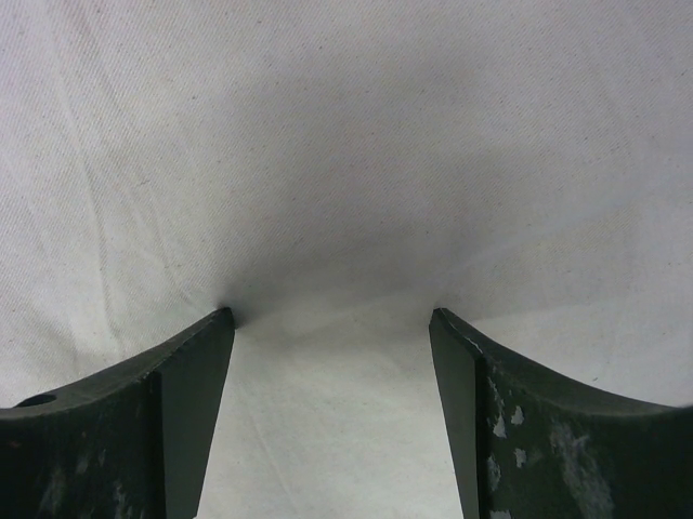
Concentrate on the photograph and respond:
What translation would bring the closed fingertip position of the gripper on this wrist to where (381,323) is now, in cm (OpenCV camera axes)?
(1.7, 0.3, 0.4)

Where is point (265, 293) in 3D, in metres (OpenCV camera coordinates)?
(-0.029, 0.011, 0.147)

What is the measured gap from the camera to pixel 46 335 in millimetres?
155

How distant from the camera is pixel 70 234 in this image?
0.14 metres

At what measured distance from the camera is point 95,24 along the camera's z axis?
110 mm

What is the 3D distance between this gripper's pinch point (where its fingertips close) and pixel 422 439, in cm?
7.3

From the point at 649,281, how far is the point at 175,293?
16.4 cm

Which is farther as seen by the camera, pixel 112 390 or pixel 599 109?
pixel 599 109

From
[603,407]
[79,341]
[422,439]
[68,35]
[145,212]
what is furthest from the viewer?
[422,439]

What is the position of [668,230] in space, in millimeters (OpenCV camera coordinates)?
(104, -10, 137)

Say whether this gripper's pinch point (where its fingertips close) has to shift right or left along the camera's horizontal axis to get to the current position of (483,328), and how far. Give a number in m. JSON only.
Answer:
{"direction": "right", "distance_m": 0.054}

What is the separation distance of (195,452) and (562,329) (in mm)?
129

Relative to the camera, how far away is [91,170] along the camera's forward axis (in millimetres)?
127

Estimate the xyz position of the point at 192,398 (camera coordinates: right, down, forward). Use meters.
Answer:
(-0.040, 0.034, 0.106)

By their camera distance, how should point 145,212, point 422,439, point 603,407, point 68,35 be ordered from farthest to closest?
point 422,439 > point 145,212 > point 68,35 > point 603,407

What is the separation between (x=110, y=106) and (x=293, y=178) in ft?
0.18

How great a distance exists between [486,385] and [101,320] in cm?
13.5

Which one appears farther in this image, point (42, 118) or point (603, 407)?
point (42, 118)

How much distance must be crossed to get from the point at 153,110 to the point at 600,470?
0.427 ft

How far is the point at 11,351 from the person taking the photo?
15.8cm

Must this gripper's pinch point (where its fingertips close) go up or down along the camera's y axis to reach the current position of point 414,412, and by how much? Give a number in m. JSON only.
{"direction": "down", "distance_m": 0.042}

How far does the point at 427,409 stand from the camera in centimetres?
17.2

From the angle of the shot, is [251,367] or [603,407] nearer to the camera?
[603,407]

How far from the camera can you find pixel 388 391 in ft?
0.55

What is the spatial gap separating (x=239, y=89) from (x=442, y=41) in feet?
0.18

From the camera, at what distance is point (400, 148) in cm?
12.5

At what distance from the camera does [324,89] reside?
117mm
